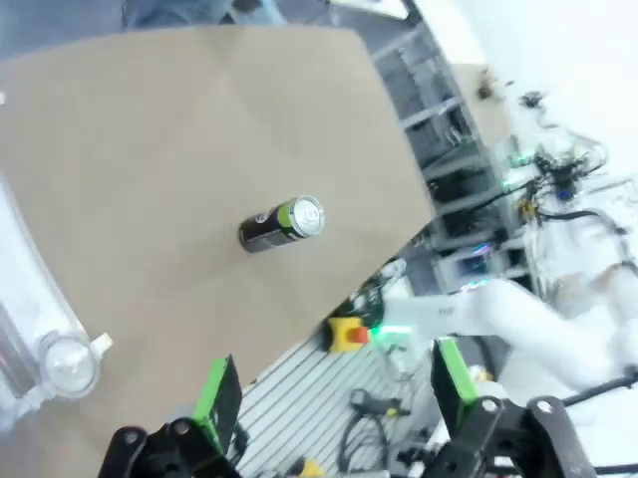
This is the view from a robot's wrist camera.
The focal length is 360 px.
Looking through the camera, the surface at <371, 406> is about 85.6 cm away.
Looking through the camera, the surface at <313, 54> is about 75.5 cm away.
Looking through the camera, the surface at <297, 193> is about 65.4 cm away.
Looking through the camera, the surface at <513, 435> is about 8.9 cm away.
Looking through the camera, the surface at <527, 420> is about 9.2 cm away.
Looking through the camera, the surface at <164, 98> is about 48.5 cm away.
